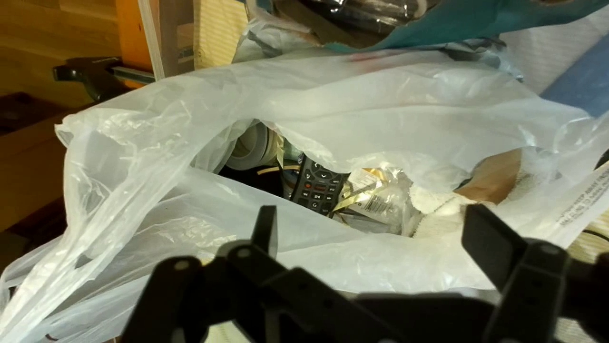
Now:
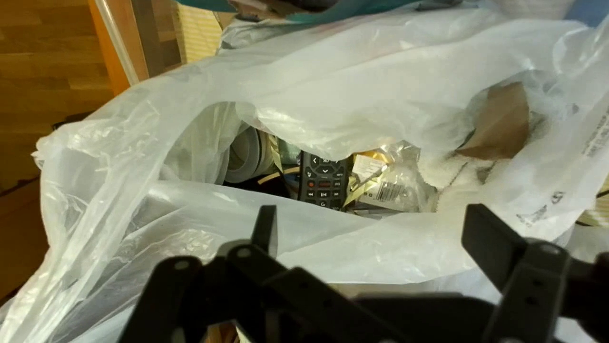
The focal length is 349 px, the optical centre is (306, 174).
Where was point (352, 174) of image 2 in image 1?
[347, 182]
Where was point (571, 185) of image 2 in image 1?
hidden
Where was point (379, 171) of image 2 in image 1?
[373, 185]
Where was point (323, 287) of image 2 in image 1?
on the gripper
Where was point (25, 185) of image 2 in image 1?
[19, 128]
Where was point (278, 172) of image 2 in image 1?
[278, 167]
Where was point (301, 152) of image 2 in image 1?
[305, 155]
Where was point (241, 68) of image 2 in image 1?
[276, 89]
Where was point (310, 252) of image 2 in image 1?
[300, 255]
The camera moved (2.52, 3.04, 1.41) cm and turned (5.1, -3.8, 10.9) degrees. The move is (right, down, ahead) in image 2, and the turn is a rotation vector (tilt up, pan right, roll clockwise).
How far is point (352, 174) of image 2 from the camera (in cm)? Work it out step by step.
Match in image 1: (347, 182)
Lens distortion: small
Without the rotation = (347, 182) rotated by (-5.1, 3.8, -10.9) degrees = (375, 203)
Parallax in y = 203 − 174 = 29 px
Pixels from centre = 203 − 174 = 29 px
Depth = (focal length × move down − pixels from centre × move ahead) / parallax = (349 × 3.04 − 29 × 1.41) / 29 = (1060.96 − 40.89) / 29 = 1020.07 / 29 = 35.2 cm
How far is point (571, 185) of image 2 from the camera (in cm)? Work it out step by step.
Match in image 1: hidden, so can't triangulate
Depth by eye ≈ 21.2 cm
